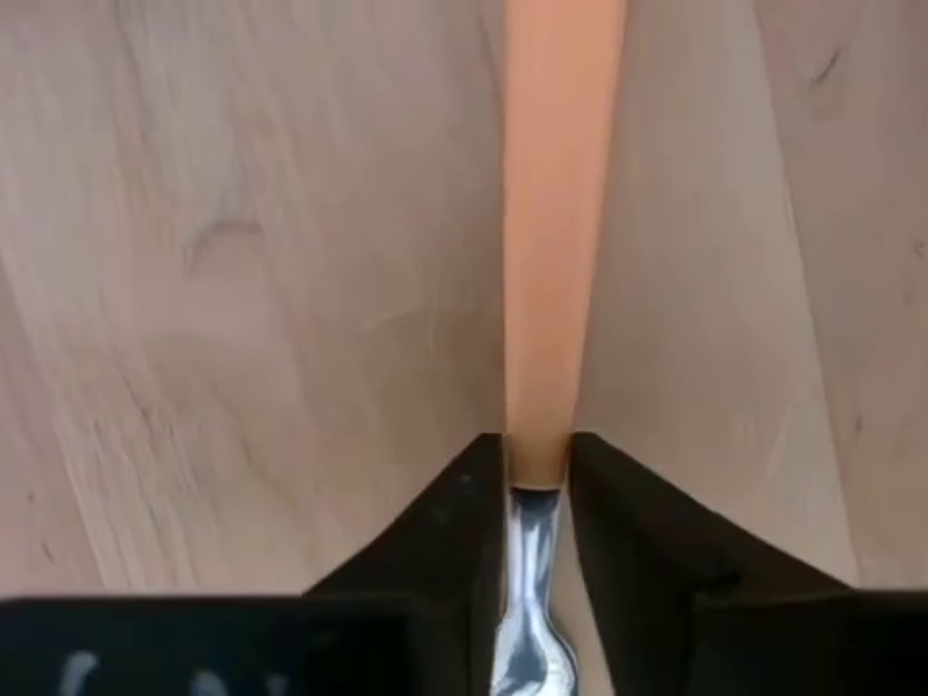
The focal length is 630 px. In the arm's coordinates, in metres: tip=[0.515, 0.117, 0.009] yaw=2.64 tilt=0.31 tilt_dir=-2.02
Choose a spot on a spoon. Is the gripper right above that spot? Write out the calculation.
Spoon: at (559, 232)
Going straight down, the gripper lands at: (550, 463)
Gap right in the picture ≈ 0.000 m
Gap up in the picture ≈ 0.038 m
Picture right, in the arm's axes = (cos(yaw), sin(yaw)) = (cos(2.64), sin(2.64)) = (-0.877, 0.481)
Picture up, in the arm's axes = (-sin(yaw), cos(yaw)) = (-0.481, -0.877)
Move = gap right * picture right + gap up * picture up = 0.000 * (-0.877, 0.481) + 0.038 * (-0.481, -0.877) = (-0.018, -0.033) m
New position = tip + move = (0.515, 0.117) + (-0.018, -0.033) = (0.497, 0.084) m
Length of the move = sqrt((-0.018)^2 + (-0.033)^2) = 0.038 m
Lined up (within 0.02 m)? 0.038 >= 0.02, so no
